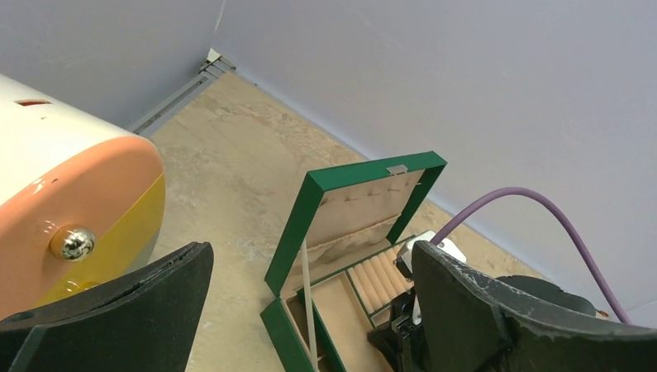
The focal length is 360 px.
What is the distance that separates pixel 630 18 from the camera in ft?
1.731

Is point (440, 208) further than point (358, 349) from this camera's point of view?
Yes

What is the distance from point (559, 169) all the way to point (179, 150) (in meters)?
0.713

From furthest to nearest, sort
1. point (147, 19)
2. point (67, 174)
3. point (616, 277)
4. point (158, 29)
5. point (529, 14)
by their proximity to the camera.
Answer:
point (616, 277), point (529, 14), point (158, 29), point (147, 19), point (67, 174)

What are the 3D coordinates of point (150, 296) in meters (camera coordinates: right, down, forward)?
(-0.048, 0.030, 0.095)

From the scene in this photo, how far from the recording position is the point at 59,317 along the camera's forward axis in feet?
0.230

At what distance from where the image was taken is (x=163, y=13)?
1.667 feet

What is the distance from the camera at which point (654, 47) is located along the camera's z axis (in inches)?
21.31

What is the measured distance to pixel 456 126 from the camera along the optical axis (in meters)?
0.710

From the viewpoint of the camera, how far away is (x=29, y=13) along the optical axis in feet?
1.021

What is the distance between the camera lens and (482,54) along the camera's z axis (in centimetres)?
61.5

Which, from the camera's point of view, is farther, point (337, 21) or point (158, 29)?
point (337, 21)

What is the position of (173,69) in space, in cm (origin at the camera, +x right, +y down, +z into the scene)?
(-27.6, -20.9, 63.3)

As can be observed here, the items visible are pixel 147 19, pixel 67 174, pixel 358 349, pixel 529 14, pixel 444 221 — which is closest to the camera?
pixel 67 174

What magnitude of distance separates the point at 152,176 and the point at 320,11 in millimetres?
489

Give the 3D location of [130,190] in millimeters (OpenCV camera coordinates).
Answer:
(-147, 3, 263)

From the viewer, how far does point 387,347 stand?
1.318 ft

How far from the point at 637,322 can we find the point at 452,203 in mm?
558

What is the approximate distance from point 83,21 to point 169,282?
39.9 centimetres

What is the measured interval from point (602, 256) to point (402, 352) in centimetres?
73.0

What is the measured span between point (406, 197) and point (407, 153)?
0.286 m

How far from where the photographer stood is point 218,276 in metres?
0.463
